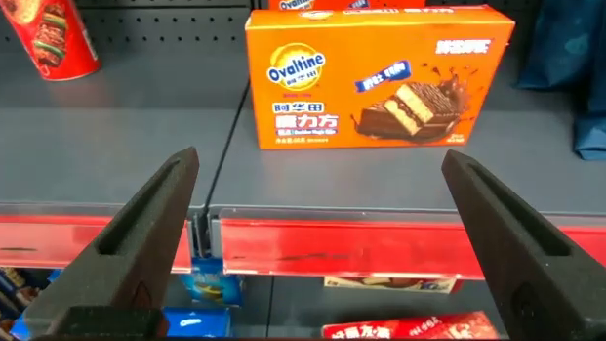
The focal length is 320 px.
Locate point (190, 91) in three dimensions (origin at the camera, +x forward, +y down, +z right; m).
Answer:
(0.356, -0.088, -0.125)

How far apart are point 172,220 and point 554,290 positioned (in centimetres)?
9.8

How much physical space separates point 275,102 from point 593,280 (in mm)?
207

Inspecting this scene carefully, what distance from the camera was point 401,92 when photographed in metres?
0.240

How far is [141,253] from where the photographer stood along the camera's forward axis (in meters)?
0.077

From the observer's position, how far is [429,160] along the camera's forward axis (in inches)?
10.20

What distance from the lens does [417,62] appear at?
22.5cm

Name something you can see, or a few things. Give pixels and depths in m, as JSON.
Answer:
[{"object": "can", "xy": [53, 32], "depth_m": 0.348}, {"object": "box", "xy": [374, 76], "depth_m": 0.231}]

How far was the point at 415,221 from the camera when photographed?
8.61 inches

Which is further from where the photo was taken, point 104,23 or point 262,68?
point 104,23

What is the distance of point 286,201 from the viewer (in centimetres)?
22.7

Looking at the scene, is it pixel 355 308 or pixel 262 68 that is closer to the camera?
pixel 262 68

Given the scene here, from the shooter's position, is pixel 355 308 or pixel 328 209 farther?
pixel 355 308

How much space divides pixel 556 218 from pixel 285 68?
0.210 meters

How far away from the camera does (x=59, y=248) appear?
0.229m

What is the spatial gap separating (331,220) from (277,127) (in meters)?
0.088

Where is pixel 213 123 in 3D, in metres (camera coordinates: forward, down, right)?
(0.307, -0.045, -0.086)

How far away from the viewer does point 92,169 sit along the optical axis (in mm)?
257
